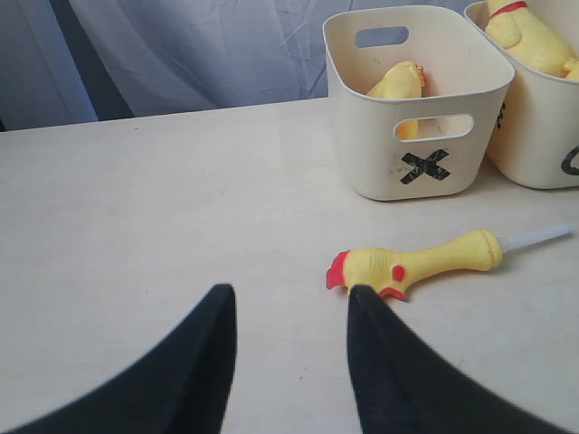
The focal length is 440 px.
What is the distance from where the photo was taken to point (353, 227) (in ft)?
1.668

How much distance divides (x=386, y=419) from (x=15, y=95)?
119.0 centimetres

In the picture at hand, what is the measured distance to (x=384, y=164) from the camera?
0.487 metres

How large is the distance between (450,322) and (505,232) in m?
0.139

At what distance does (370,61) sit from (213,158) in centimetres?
27.0

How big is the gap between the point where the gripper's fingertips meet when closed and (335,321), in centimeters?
31.5

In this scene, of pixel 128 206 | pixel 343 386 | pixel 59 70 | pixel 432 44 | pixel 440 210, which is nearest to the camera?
pixel 343 386

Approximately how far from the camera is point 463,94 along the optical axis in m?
0.426

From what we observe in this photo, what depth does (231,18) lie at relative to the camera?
806 millimetres

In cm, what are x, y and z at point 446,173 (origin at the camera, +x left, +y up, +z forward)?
(-17.7, 2.6, 50.1)

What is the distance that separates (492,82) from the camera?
0.495 meters

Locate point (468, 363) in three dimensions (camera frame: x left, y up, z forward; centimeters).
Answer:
(-15.3, -14.2, 38.3)

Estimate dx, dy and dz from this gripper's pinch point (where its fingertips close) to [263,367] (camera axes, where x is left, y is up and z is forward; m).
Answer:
(0.023, -0.117, 0.271)

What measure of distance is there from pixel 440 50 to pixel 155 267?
46.8 cm

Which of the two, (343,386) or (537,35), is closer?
(343,386)

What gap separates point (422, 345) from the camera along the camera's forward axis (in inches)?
3.43

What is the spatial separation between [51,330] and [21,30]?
2.547 ft

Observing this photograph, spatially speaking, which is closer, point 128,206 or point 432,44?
point 128,206

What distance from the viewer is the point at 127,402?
0.217 feet

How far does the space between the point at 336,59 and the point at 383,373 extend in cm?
58.9

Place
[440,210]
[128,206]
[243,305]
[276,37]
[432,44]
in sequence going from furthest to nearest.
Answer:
[276,37]
[432,44]
[128,206]
[440,210]
[243,305]

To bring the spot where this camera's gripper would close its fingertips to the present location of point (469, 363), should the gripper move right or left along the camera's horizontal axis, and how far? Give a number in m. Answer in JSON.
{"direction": "right", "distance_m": 0.153}

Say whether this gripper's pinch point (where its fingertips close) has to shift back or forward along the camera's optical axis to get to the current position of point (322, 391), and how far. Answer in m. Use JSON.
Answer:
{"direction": "forward", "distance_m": 0.253}

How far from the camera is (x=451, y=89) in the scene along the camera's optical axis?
0.599m

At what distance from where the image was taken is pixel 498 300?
426 millimetres

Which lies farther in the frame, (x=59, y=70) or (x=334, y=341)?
(x=59, y=70)

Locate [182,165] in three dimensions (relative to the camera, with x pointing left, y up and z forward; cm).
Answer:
(14.7, 4.4, 61.7)
